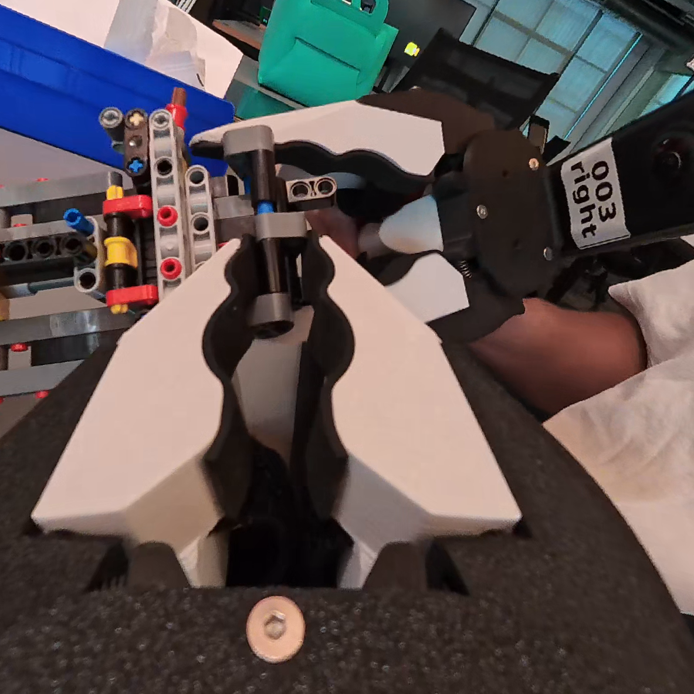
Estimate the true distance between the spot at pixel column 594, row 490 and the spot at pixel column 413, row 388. 30 mm
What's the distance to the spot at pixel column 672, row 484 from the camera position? 261 mm
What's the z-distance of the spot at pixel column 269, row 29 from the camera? 1193 mm
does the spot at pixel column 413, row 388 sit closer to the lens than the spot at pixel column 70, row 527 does no
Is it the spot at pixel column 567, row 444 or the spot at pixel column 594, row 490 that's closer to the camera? the spot at pixel column 594, row 490
